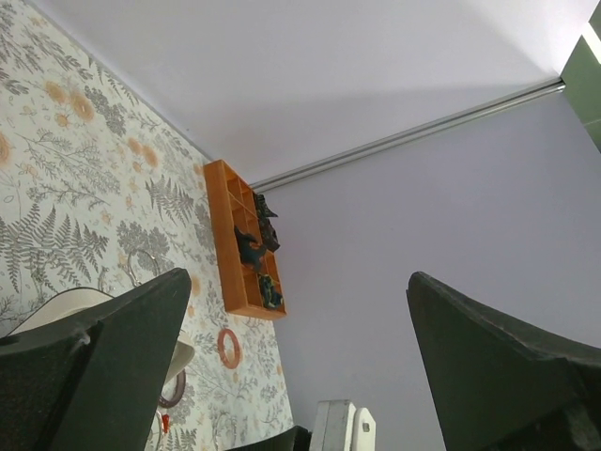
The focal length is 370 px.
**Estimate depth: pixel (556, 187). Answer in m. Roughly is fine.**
About 0.93 metres from the camera.

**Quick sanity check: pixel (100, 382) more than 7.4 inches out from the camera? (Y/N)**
N

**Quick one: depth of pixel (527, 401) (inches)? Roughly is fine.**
About 3 inches from the camera.

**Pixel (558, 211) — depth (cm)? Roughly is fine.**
Its depth is about 92 centimetres.

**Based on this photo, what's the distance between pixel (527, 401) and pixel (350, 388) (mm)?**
Around 970 millimetres.

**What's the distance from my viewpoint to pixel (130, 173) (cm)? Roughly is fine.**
56 centimetres or so.

